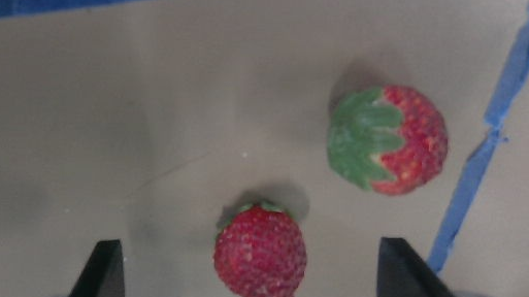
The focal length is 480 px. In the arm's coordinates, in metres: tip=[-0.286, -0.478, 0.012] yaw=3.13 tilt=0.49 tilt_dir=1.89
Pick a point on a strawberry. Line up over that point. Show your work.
Strawberry: at (387, 133)
Going straight down, the gripper lands at: (249, 255)
Offset right in the image ≈ 0.034 m
Offset up in the image ≈ 0.050 m
Image right, in the arm's axes = (cos(yaw), sin(yaw)) = (cos(3.13), sin(3.13)) = (-1.000, 0.012)
Image up, in the arm's axes = (-sin(yaw), cos(yaw)) = (-0.012, -1.000)
Move = offset right × image right + offset up × image up = 0.034 × (-1.000, 0.012) + 0.050 × (-0.012, -1.000) = (-0.035, -0.050) m
New position = tip + move = (-0.286, -0.478) + (-0.035, -0.050) = (-0.321, -0.528) m
Distance to move = √((-0.035)² + (-0.050)²) = 0.061 m
Lined up before the move (within 0.02 m)? 0.061 ≥ 0.02, so no
